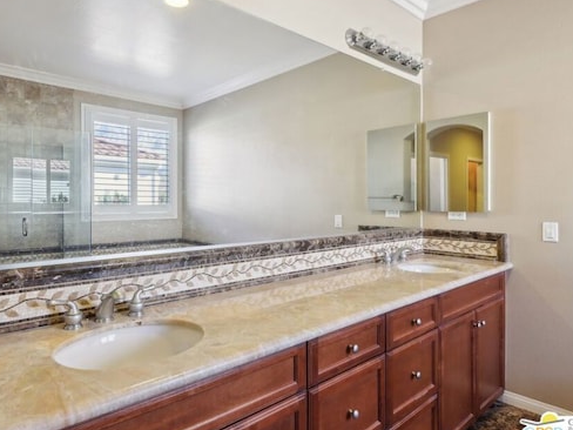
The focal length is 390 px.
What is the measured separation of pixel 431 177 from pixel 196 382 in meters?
2.44

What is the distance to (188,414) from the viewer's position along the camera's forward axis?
0.95 metres

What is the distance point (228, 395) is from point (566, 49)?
2624 mm

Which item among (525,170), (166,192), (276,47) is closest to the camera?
(166,192)

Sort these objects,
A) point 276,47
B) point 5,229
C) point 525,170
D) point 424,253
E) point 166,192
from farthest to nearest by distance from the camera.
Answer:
point 424,253, point 525,170, point 276,47, point 166,192, point 5,229

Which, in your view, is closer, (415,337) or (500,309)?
(415,337)

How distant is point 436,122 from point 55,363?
2744mm

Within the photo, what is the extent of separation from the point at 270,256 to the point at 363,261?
2.65 ft

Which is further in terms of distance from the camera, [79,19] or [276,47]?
[276,47]

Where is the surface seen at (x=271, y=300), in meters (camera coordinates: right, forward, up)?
(-0.06, 1.59, -0.35)

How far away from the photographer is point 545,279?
2.50 metres

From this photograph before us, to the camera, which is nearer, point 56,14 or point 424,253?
point 56,14

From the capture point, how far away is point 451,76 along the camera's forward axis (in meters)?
2.82

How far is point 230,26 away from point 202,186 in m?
0.77

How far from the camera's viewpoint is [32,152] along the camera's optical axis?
1.26m

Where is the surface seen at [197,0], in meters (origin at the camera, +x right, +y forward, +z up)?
(-0.38, 1.61, 0.92)

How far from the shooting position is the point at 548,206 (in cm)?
245

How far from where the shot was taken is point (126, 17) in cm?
146

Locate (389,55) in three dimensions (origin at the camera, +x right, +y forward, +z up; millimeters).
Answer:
(667, 2583, 1048)

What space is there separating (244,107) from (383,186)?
1235 mm

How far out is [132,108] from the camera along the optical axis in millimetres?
1518

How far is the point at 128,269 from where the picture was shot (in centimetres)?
140

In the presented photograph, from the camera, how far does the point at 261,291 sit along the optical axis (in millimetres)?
1721
